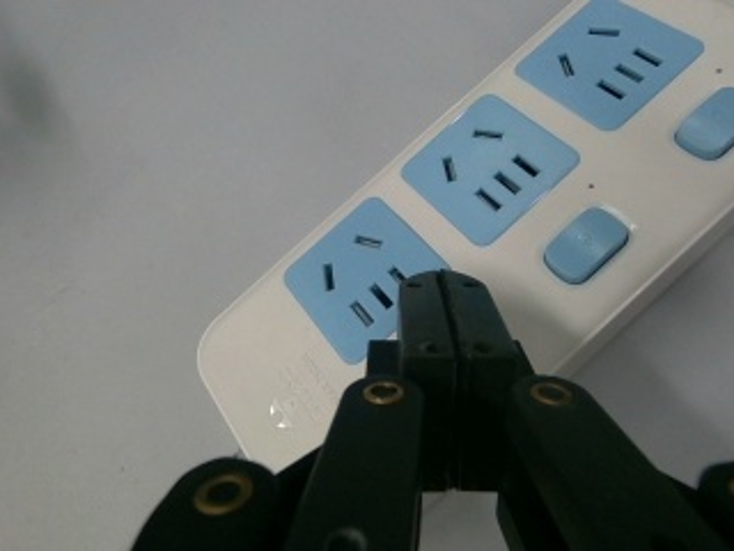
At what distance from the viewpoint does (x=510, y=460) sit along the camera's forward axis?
0.218ft

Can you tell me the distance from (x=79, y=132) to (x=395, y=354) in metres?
0.227

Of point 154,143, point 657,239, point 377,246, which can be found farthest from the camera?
point 154,143

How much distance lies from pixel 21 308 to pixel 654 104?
0.780ft

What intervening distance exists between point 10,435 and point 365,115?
0.175 meters

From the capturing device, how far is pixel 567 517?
1.98 inches

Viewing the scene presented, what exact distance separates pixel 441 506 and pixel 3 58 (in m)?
0.340

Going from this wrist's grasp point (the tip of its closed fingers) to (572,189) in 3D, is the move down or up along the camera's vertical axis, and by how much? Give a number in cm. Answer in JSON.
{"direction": "up", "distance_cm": 2.7}

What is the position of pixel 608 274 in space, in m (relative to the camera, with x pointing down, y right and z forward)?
(0.000, 0.053, 0.107)

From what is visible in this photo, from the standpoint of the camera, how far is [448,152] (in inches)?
5.18

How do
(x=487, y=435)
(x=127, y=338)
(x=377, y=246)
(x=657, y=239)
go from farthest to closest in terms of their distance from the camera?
1. (x=127, y=338)
2. (x=377, y=246)
3. (x=657, y=239)
4. (x=487, y=435)

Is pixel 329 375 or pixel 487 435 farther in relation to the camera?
pixel 329 375

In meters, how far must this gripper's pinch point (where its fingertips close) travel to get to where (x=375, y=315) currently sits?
0.015

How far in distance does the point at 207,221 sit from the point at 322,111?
61 millimetres

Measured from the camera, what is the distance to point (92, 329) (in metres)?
0.192

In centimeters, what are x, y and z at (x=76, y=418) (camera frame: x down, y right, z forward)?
(5.0, -10.2, 17.8)

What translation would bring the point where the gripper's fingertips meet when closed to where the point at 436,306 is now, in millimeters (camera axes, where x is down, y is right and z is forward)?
(-1, -1, -26)

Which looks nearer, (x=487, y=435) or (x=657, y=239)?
(x=487, y=435)

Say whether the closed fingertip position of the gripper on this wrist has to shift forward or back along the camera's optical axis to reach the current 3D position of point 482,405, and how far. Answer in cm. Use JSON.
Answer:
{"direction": "back", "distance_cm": 3.8}

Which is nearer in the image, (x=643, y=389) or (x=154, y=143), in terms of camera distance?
(x=643, y=389)

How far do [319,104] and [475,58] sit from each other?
61mm

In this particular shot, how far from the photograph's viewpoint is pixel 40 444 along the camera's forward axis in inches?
7.08

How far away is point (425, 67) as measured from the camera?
18.3 cm

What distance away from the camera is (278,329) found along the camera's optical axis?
0.129 metres

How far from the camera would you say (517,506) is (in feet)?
0.211

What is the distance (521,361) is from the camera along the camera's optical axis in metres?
0.079

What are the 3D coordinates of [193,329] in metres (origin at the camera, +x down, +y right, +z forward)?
(0.019, -0.060, 0.175)
